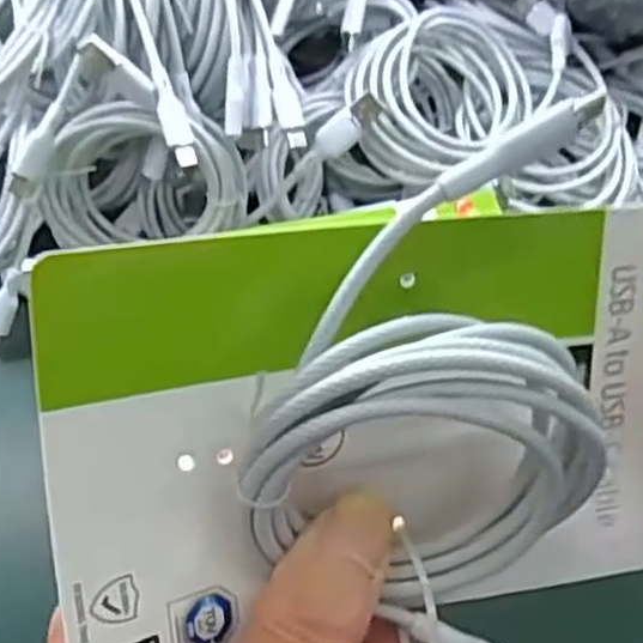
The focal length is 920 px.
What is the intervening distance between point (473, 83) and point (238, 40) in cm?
12.1

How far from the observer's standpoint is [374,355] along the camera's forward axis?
0.615 feet

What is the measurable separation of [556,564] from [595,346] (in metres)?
0.058

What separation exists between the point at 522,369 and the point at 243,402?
0.197 feet

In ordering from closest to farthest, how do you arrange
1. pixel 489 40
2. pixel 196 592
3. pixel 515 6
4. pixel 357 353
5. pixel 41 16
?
pixel 357 353 → pixel 196 592 → pixel 41 16 → pixel 489 40 → pixel 515 6

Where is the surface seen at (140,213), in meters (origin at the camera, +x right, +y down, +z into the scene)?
(-0.085, -0.051, 0.429)

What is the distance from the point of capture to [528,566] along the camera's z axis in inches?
9.65

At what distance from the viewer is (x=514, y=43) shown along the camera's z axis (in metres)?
0.468

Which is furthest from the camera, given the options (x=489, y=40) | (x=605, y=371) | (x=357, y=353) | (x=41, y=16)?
(x=489, y=40)

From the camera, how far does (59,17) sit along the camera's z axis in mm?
362

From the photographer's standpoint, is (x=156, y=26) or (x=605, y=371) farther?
(x=156, y=26)

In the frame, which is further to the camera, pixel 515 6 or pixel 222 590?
pixel 515 6

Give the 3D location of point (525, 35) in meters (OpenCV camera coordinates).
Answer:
(0.103, -0.146, 0.468)

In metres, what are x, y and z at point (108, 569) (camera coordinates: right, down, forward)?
(-0.045, 0.053, 0.196)

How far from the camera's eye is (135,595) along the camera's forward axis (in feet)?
0.659

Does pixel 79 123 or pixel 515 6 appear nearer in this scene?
pixel 79 123

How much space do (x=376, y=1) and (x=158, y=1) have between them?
0.406 feet

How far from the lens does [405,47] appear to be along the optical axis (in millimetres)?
407

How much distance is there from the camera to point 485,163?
7.56 inches

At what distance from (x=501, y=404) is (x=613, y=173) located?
0.279m

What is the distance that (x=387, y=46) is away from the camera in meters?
0.412

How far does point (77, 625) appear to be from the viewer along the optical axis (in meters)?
0.194

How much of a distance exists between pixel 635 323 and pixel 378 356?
0.274 feet
